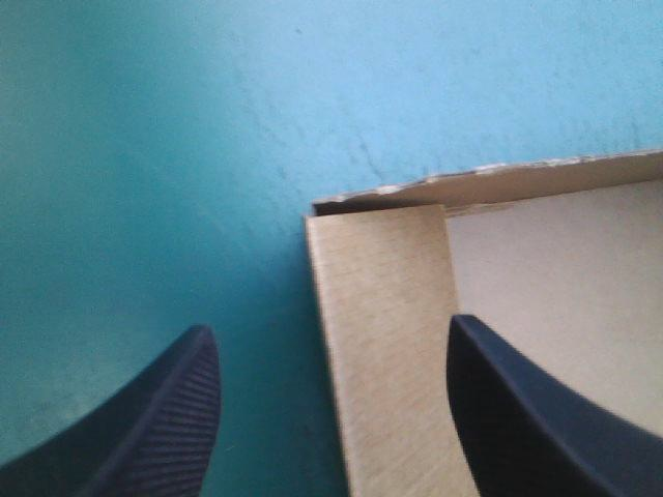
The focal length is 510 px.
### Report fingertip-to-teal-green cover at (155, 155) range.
20.2 centimetres.

